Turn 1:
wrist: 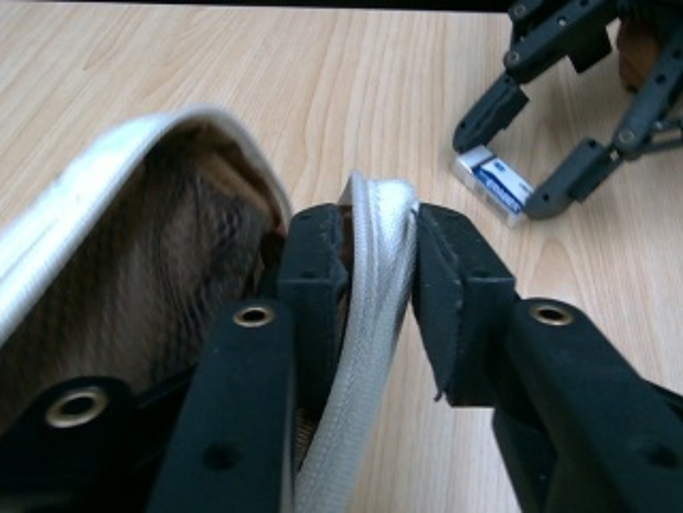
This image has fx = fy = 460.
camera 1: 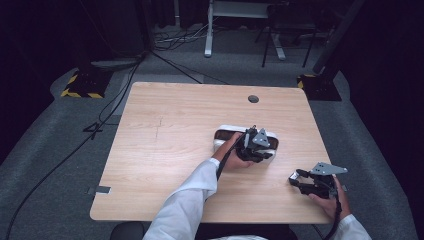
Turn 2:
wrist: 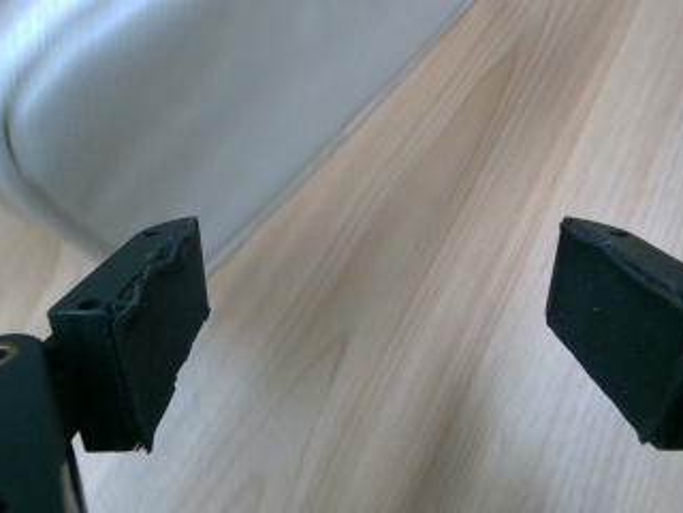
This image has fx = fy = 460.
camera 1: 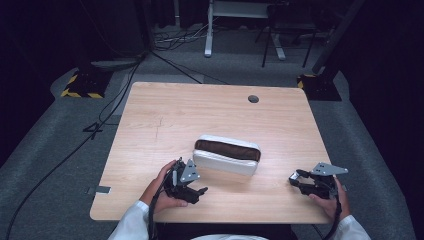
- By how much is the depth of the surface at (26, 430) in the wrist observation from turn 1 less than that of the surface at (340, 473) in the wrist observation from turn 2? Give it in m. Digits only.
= 0.080
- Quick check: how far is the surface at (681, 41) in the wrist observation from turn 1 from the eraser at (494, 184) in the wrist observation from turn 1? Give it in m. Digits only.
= 0.086
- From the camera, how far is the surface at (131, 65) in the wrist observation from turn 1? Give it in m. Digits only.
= 0.305
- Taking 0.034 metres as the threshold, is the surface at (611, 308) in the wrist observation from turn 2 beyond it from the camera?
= Yes.
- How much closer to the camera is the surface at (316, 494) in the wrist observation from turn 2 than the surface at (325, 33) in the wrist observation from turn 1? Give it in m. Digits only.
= 0.174
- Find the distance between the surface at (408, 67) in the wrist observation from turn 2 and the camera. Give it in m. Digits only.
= 0.200
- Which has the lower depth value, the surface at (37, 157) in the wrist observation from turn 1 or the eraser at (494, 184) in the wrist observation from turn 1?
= eraser at (494, 184) in the wrist observation from turn 1
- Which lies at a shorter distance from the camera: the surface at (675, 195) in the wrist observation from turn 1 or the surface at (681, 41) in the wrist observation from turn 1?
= surface at (681, 41) in the wrist observation from turn 1
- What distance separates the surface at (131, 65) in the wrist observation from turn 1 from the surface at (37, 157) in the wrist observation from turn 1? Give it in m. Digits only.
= 0.088
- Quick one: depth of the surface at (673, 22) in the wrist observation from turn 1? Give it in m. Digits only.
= 0.180
